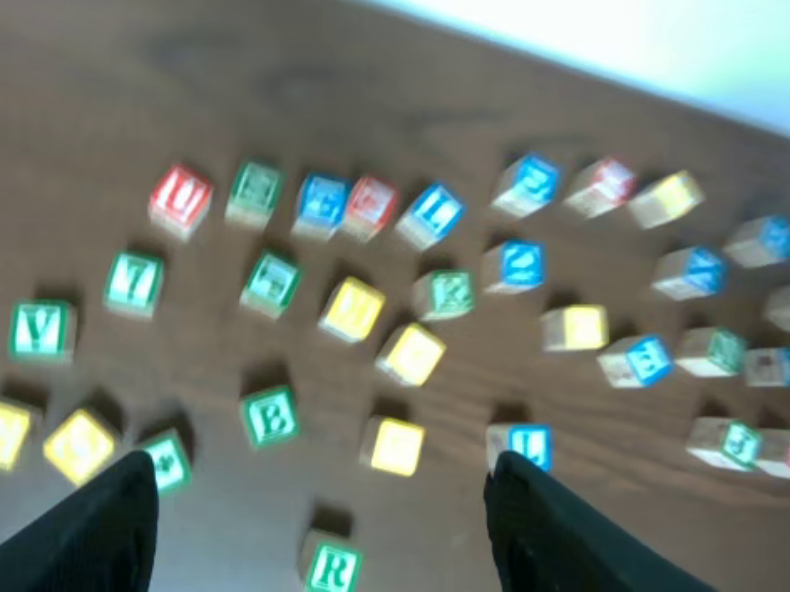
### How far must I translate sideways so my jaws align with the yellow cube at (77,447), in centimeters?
Left 14 cm.

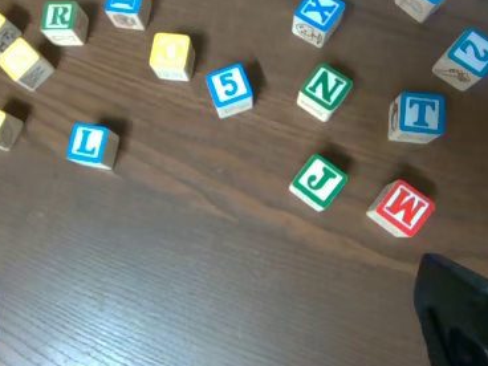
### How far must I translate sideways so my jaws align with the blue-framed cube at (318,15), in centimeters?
Right 10 cm.

